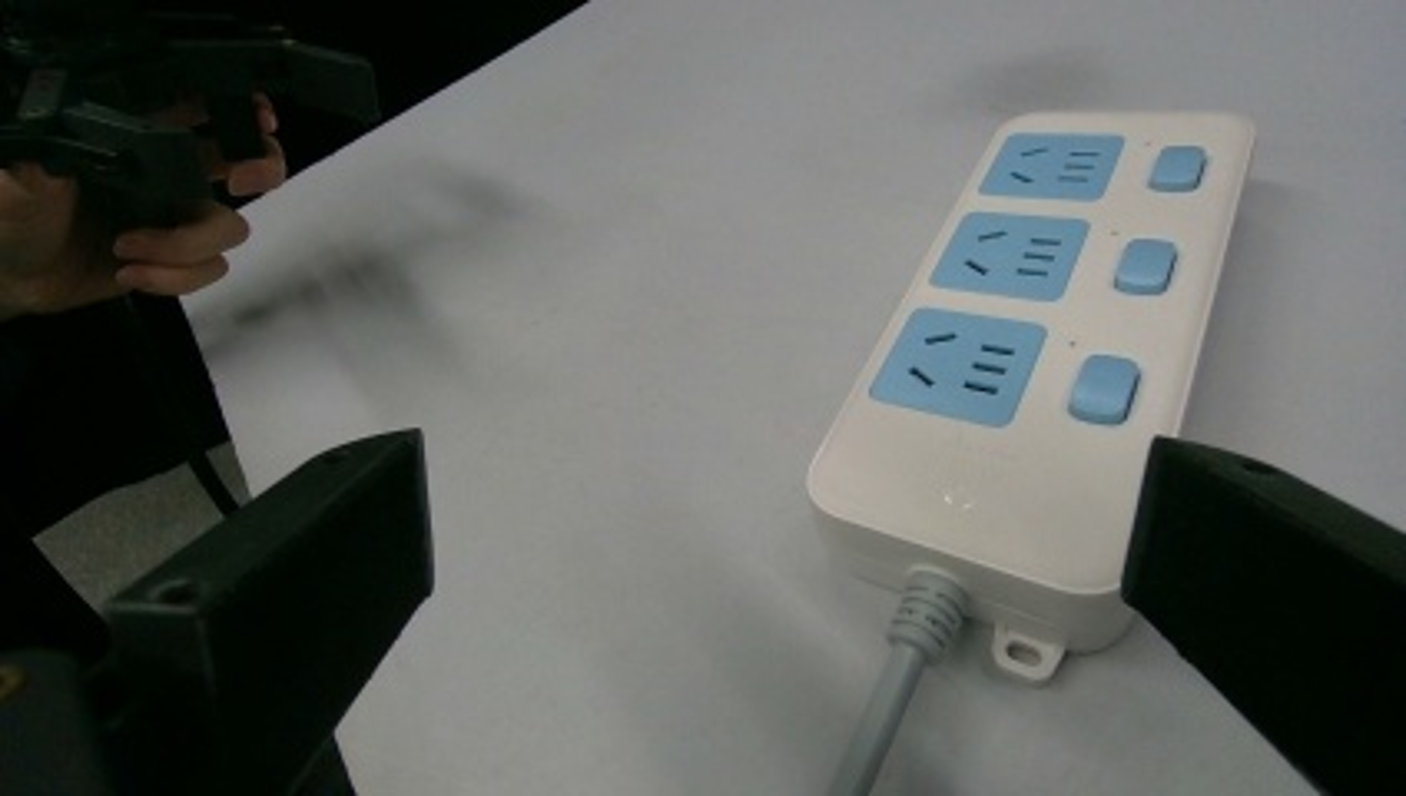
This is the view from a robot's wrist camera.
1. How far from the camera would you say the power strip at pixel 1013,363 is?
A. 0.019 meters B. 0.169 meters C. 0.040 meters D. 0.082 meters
B
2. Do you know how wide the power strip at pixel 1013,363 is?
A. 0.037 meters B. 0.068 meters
B
